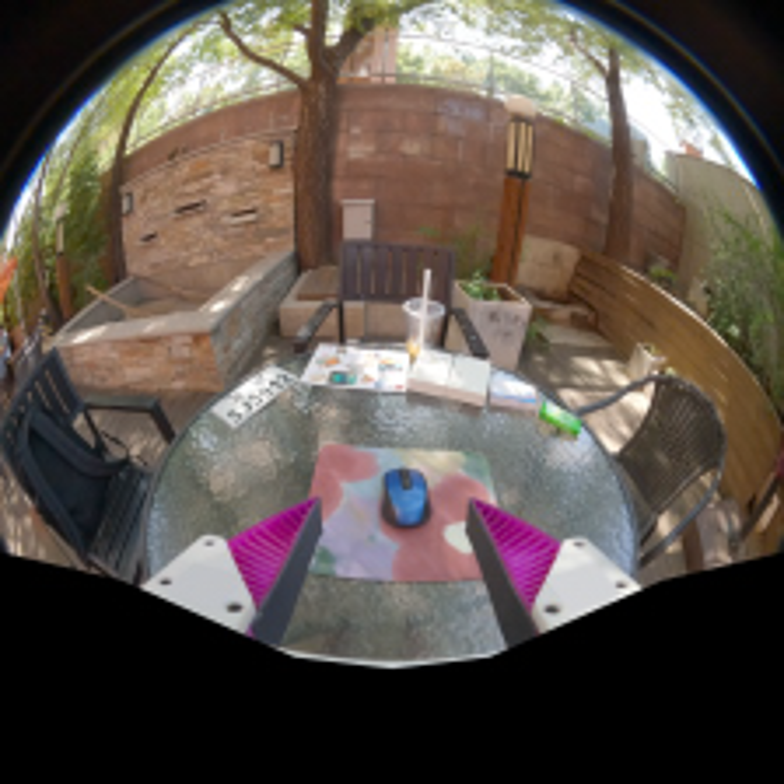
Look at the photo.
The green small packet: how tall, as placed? 2.3 cm
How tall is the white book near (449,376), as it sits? 3.2 cm
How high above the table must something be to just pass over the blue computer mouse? 3.6 cm
